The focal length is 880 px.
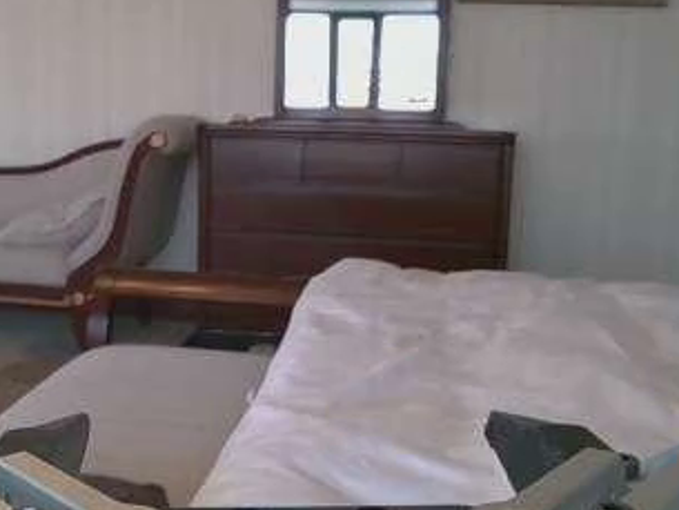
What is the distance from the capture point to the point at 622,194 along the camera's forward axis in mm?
3755

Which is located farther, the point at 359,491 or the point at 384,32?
the point at 384,32

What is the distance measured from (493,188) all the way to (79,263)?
5.036 feet

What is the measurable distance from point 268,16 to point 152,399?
255.2 cm

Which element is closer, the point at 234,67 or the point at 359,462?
the point at 359,462

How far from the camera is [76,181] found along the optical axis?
367.9cm

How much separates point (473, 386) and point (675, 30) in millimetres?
3008

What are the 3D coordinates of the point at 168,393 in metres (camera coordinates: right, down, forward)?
(-0.302, 0.241, 1.525)

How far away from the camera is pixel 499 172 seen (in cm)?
326.6

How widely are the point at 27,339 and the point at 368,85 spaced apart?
5.682ft

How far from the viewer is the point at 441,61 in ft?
12.00

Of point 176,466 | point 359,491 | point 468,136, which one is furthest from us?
point 468,136

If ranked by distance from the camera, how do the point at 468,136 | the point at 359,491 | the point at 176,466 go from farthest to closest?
the point at 468,136 > the point at 176,466 > the point at 359,491

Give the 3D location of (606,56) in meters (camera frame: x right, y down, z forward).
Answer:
(1.072, -0.807, 3.669)

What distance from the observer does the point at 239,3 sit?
3.69 meters

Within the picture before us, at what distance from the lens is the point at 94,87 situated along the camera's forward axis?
378.0cm

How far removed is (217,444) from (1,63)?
119.08 inches

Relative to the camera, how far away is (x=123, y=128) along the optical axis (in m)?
3.80

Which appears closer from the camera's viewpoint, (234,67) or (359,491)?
(359,491)

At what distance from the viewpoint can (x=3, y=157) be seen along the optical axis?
3.85 meters

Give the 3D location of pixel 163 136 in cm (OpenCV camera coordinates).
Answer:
(-62.7, -42.0, 306.2)

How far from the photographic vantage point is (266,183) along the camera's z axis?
10.853ft

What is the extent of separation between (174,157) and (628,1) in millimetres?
1920
